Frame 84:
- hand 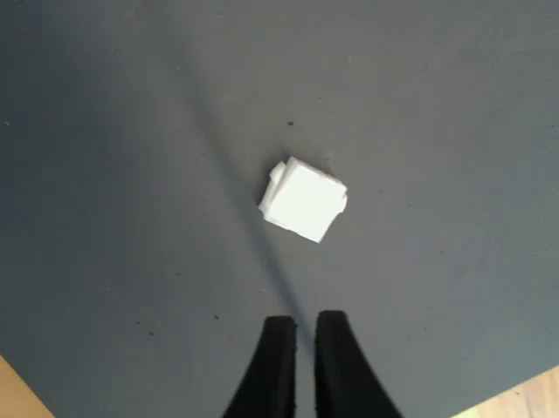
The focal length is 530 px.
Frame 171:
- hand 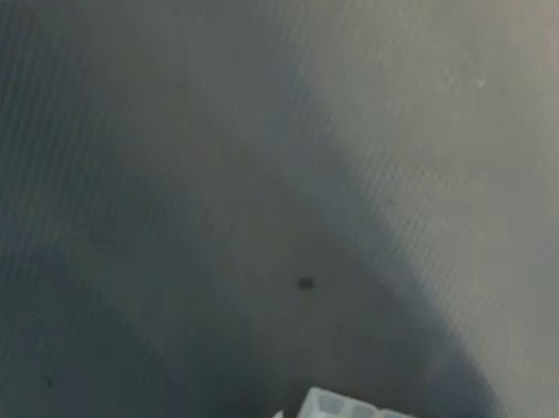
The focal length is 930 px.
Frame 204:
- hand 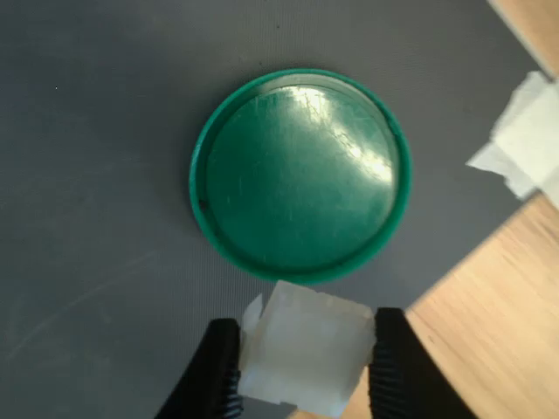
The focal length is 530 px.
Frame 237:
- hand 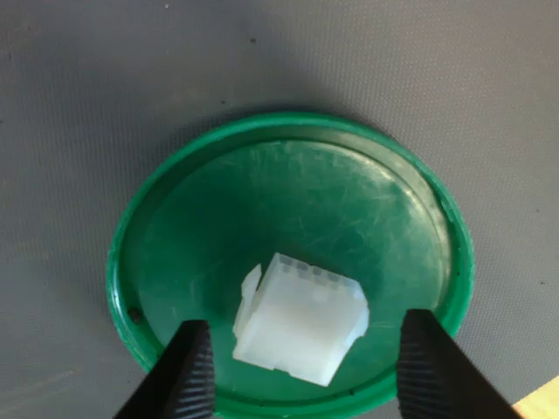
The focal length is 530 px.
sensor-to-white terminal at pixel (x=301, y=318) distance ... 12.3 centimetres.
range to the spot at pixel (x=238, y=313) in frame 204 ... 23.1 centimetres.
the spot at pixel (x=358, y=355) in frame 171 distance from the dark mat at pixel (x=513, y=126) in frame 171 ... 3.4 centimetres.
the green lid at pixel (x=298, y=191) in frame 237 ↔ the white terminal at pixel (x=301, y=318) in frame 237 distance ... 3.0 centimetres.
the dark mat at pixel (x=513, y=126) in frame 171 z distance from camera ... 10.3 centimetres.
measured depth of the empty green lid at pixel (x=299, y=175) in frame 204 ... 21.1 centimetres.
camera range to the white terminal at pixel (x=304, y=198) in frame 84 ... 19.4 centimetres.
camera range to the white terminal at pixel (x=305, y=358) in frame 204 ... 11.9 centimetres.
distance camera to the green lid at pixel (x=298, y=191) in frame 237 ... 12.1 centimetres.
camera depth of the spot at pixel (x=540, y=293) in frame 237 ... 14.1 centimetres.
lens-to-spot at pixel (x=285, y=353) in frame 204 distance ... 11.8 centimetres.
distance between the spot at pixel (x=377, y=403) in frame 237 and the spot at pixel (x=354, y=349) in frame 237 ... 1.5 centimetres.
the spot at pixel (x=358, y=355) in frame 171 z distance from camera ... 11.5 centimetres.
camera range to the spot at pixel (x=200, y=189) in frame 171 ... 10.5 centimetres.
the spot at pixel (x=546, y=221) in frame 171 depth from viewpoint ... 10.8 centimetres.
